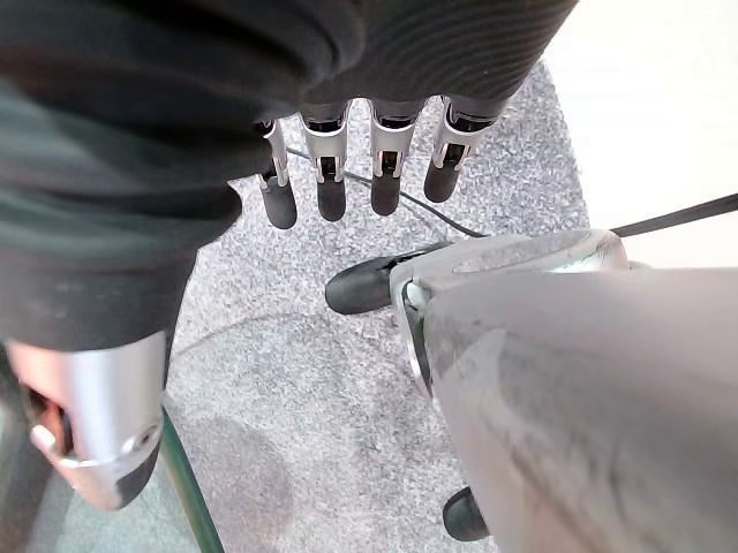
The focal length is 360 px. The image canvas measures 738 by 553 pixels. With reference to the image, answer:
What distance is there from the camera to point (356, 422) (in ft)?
1.85

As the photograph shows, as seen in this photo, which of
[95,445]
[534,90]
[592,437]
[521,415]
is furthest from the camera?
[534,90]

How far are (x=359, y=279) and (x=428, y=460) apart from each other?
30.2cm

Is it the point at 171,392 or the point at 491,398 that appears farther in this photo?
the point at 171,392

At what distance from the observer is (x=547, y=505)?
8.5 cm

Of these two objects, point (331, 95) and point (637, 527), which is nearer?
point (637, 527)

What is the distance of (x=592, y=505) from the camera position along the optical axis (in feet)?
0.24

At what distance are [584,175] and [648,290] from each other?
51.0 cm

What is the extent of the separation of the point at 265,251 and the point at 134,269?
20.56 inches

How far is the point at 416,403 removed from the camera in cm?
56.2

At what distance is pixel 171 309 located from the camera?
0.06 meters

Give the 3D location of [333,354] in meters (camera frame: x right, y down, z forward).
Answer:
(-0.026, 0.092, 0.561)

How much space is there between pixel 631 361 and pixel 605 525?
4.2 centimetres

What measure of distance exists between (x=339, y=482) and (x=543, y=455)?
554 mm

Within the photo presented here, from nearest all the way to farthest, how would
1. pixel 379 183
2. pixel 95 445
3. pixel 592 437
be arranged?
pixel 95 445 < pixel 592 437 < pixel 379 183

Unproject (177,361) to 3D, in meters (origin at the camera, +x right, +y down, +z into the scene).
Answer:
(-0.273, 0.105, 0.576)

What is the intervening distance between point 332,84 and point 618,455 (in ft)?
0.33

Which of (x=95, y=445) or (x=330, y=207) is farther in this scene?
(x=330, y=207)

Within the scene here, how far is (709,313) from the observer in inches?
3.99

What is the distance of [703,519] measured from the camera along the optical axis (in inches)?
2.23

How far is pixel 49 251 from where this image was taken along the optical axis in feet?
0.14

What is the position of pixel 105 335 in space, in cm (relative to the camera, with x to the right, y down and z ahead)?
(-3.5, 0.6, 5.2)

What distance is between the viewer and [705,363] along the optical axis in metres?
0.08
